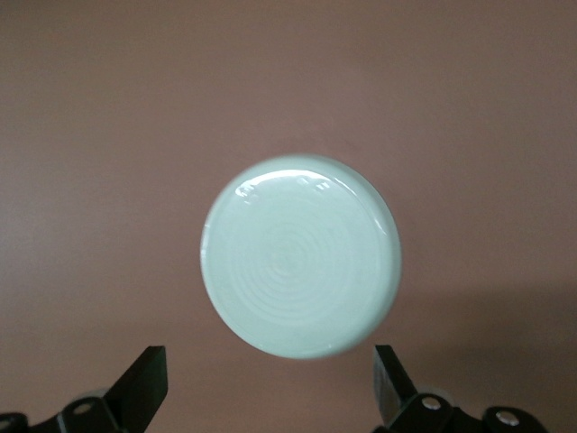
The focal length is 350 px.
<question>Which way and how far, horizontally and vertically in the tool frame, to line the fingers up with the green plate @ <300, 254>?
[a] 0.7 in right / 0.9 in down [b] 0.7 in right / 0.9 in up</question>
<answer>b</answer>
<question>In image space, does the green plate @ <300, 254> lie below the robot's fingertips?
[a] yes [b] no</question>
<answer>b</answer>
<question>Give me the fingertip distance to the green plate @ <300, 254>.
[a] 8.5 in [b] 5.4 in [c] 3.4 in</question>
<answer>b</answer>
